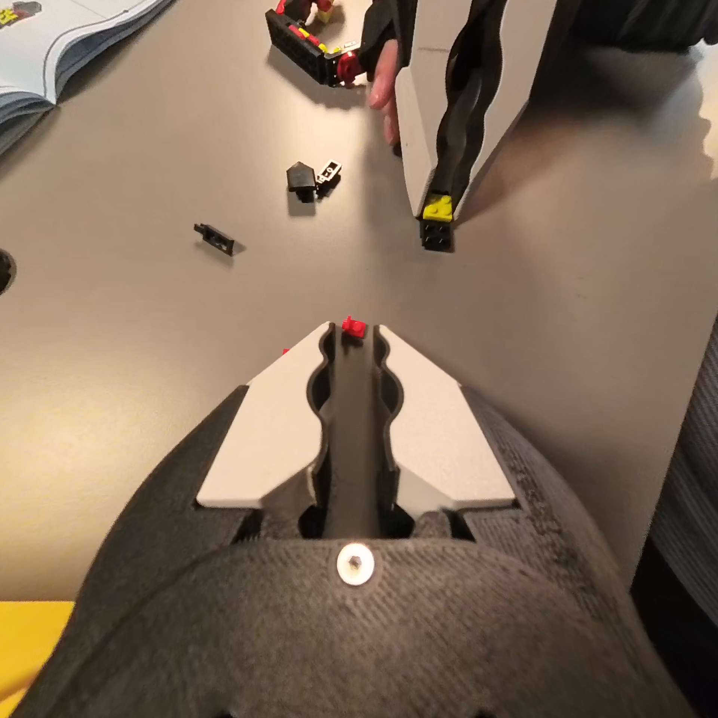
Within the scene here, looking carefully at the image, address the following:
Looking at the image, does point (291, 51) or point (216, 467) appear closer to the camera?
point (216, 467)

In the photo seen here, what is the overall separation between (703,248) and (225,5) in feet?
1.214

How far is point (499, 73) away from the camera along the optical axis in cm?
14.6

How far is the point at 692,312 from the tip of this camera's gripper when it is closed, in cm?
20.9

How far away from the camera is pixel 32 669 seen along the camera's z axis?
0.072m

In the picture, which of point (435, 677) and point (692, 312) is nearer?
point (435, 677)

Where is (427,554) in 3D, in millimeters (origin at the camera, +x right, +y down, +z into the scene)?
(12, 33, 51)

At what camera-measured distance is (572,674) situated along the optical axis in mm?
40

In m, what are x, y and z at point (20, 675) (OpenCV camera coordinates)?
(-0.078, 0.073, 0.069)

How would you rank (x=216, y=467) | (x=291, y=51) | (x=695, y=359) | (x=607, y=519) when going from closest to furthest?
(x=216, y=467)
(x=607, y=519)
(x=695, y=359)
(x=291, y=51)

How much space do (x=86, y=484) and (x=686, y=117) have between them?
45.9 centimetres

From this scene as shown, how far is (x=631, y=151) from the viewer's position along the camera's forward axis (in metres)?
0.222

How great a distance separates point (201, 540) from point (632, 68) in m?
0.424

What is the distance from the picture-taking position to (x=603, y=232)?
19.6 cm

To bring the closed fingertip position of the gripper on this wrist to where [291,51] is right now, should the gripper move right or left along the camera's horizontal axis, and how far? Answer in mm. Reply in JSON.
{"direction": "left", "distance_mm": 45}

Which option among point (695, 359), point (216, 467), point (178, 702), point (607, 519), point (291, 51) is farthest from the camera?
point (291, 51)

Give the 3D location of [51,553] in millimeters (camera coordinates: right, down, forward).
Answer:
(-117, 74, 115)

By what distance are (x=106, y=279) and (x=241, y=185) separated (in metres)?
0.086

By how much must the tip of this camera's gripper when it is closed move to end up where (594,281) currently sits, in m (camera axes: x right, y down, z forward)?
(0.144, -0.032, 0.032)

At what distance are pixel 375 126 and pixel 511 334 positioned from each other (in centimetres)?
16.1

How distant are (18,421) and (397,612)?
0.169m

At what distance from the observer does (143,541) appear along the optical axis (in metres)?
0.056

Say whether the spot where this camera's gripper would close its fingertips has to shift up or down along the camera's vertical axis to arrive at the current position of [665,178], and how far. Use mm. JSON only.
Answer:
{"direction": "up", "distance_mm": 115}

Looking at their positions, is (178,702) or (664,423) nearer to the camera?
(178,702)

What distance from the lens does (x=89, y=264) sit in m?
0.149

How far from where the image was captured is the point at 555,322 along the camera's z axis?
0.565 ft

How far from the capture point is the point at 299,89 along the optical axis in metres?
0.199
